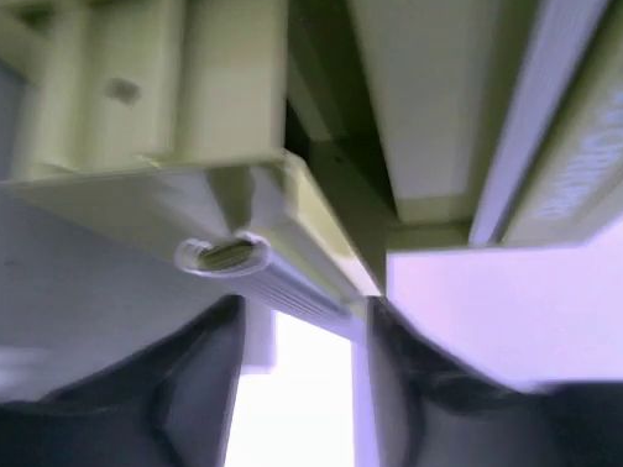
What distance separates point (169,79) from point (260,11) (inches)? It's about 0.8 in.
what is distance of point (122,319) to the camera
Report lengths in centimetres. 15.9 cm or so.
